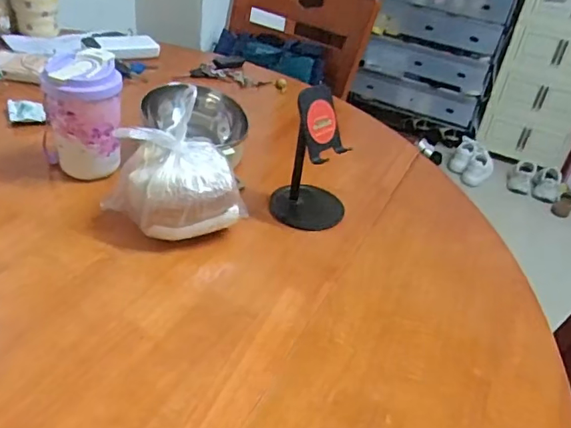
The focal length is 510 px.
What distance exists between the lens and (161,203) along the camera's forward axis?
1.741 ft

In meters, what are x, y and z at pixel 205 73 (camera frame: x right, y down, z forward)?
(-0.162, -0.285, 1.032)

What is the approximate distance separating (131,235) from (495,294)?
41.8 centimetres

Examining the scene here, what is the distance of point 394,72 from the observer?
2800 millimetres

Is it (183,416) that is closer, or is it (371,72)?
(183,416)

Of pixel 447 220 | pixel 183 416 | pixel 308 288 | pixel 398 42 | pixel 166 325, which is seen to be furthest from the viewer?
pixel 398 42

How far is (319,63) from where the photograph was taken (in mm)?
1351

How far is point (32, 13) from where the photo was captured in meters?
1.055

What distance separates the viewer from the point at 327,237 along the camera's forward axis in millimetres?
622

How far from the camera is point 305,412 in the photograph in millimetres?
418

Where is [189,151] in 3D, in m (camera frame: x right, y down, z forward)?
(-0.103, -0.067, 0.548)

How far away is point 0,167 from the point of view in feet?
2.197

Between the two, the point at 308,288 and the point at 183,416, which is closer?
the point at 183,416

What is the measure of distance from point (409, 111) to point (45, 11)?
2.131 meters

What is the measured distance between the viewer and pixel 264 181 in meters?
0.706

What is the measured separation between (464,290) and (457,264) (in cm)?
4.6

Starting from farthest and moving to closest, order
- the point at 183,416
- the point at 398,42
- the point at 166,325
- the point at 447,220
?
the point at 398,42, the point at 447,220, the point at 166,325, the point at 183,416

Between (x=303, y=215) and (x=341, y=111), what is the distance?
322 mm

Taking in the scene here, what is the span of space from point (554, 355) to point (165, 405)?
38.0cm

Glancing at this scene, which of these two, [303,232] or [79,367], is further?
[303,232]

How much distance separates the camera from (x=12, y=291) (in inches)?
18.96

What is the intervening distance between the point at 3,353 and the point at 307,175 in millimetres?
433

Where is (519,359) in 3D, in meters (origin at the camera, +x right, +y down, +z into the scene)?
(0.234, 0.145, 0.507)
